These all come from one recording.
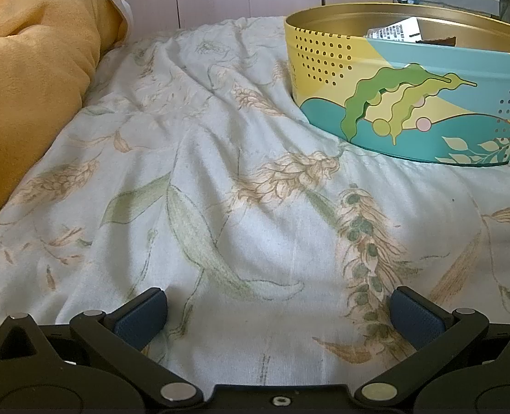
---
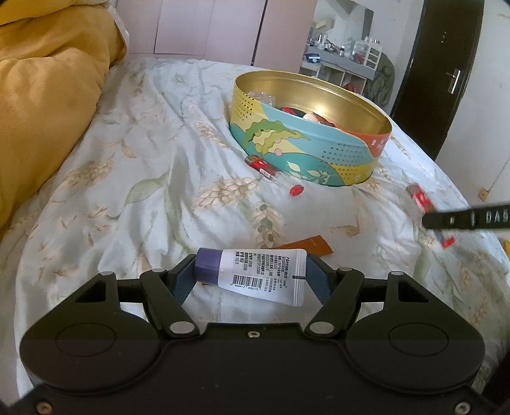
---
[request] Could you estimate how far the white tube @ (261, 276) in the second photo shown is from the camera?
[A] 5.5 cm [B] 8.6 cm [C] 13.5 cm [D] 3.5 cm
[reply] [C] 13.5 cm
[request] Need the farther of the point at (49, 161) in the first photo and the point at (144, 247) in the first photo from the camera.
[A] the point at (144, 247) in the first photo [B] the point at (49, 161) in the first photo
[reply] [B] the point at (49, 161) in the first photo
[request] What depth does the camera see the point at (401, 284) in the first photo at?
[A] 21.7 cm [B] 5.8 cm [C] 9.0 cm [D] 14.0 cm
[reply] [D] 14.0 cm
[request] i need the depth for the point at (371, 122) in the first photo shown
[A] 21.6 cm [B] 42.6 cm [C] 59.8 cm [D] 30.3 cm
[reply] [A] 21.6 cm
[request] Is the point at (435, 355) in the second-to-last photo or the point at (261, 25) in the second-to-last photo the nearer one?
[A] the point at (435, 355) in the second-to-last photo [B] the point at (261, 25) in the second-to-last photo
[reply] [A] the point at (435, 355) in the second-to-last photo
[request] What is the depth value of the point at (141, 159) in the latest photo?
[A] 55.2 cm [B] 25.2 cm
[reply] [B] 25.2 cm
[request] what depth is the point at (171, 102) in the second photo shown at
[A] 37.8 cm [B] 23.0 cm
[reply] [A] 37.8 cm
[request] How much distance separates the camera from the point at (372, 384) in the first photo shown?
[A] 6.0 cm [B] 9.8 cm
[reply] [A] 6.0 cm
